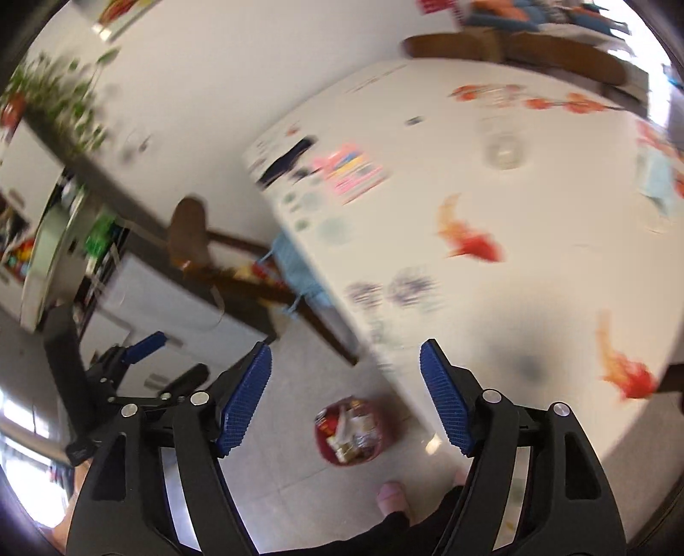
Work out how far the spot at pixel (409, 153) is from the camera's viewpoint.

Roughly 41.8 centimetres.

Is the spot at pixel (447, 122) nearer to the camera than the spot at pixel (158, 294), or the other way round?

The spot at pixel (447, 122).

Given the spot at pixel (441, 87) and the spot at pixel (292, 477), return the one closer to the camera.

The spot at pixel (441, 87).

